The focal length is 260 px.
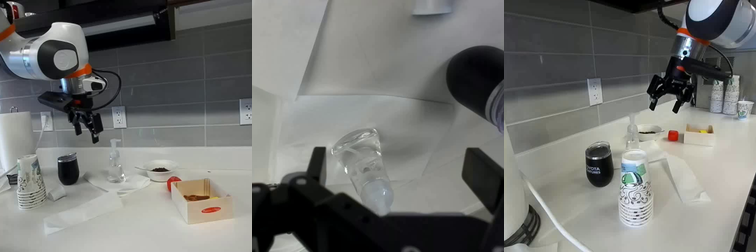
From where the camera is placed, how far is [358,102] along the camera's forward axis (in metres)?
0.389

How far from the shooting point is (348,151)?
1.341ft

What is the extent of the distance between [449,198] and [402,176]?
16.4 centimetres

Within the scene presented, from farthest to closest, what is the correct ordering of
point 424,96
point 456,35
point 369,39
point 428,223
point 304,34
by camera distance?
point 424,96 > point 456,35 > point 369,39 > point 304,34 > point 428,223

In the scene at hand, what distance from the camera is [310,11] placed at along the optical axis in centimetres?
30.1

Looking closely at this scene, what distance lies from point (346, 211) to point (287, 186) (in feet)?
0.135

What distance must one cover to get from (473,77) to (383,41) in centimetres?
12.8

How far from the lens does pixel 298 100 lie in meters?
0.357

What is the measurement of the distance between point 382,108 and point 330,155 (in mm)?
119

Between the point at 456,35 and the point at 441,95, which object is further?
the point at 441,95

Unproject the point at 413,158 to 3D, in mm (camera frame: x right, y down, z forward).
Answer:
(65, 61, 497)

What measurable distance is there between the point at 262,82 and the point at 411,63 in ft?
0.697

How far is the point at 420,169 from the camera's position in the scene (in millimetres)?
526

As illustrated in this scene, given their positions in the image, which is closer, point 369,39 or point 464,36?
point 369,39

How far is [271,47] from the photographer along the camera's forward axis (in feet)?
1.008

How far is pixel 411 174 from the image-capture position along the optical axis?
1.724 feet

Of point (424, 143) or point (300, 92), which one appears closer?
point (300, 92)

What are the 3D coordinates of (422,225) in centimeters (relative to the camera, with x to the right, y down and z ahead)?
(1.5, 3.5, 9.3)

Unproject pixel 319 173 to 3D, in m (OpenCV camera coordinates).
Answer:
(-0.029, 0.023, 0.124)

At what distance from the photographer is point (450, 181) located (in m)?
0.581

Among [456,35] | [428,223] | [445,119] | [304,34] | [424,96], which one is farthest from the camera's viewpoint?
[445,119]

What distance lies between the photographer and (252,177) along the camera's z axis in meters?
0.406

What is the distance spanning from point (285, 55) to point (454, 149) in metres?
0.366
